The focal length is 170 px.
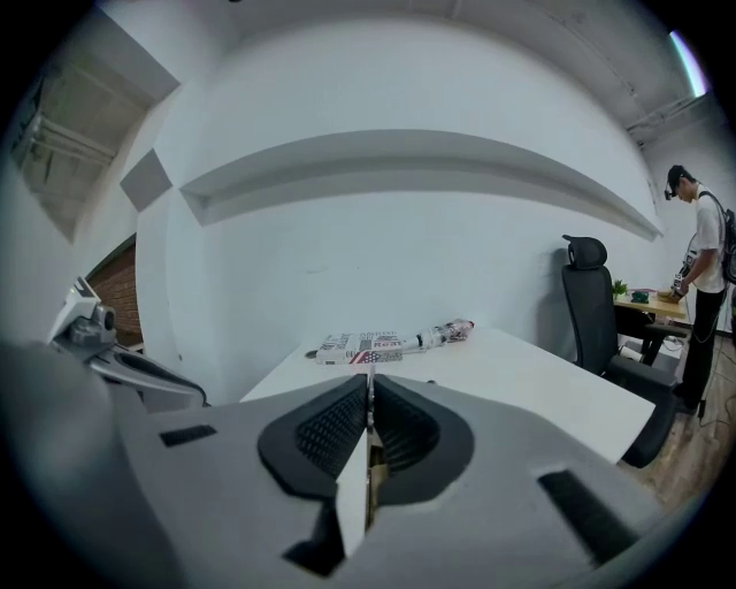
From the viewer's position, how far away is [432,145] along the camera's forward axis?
0.52 metres

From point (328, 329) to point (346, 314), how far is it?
3.76 inches

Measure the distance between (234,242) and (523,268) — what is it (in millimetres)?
1300

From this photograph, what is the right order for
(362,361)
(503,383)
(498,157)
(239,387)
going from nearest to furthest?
1. (503,383)
2. (362,361)
3. (498,157)
4. (239,387)

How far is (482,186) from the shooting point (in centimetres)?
60.9

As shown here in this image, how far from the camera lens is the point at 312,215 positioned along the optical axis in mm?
628

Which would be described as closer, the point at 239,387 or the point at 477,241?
the point at 477,241

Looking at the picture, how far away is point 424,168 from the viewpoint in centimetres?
60.8

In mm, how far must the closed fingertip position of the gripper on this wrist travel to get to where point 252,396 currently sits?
394

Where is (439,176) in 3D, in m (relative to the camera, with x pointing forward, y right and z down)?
(0.610, 0.291, -0.468)

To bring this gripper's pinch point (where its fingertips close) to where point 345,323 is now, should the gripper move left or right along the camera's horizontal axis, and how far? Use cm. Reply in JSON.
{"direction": "left", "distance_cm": 8.3}

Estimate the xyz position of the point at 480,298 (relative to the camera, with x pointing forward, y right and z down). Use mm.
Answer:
(640, 455, 33)

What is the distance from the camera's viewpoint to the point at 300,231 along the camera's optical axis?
24.91 inches

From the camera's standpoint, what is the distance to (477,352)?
1.507 ft

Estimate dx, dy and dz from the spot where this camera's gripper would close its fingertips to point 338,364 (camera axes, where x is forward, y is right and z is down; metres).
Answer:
(0.380, -0.083, 0.165)

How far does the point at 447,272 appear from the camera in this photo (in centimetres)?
63.5

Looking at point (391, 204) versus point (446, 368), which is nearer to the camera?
point (446, 368)

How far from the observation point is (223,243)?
2.097 ft

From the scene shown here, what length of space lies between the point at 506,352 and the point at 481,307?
0.26m

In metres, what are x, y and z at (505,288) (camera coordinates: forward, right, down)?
(0.636, 0.587, -0.010)

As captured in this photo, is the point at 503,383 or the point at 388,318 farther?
the point at 388,318

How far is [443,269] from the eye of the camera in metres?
0.64

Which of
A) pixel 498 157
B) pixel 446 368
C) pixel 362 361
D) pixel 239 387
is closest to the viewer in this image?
pixel 446 368

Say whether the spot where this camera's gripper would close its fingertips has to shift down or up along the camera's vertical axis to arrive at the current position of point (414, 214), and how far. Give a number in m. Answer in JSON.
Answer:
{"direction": "up", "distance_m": 0.344}

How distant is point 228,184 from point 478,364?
116.8 cm

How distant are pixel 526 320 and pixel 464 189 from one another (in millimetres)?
659

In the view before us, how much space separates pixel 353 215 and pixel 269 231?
1.150 ft
